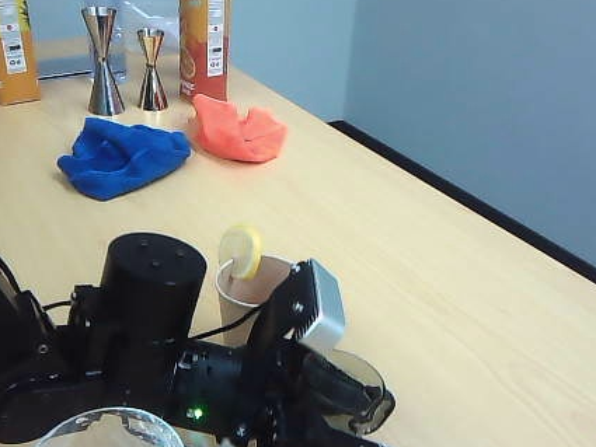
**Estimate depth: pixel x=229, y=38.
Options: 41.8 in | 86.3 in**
41.8 in

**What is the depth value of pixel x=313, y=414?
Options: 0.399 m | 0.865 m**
0.399 m

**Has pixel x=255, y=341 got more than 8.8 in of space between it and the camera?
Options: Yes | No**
Yes

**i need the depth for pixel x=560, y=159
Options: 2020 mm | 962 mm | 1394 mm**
2020 mm

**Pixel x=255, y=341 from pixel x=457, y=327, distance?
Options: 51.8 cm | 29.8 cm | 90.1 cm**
29.8 cm

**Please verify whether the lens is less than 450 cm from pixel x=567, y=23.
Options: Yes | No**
Yes

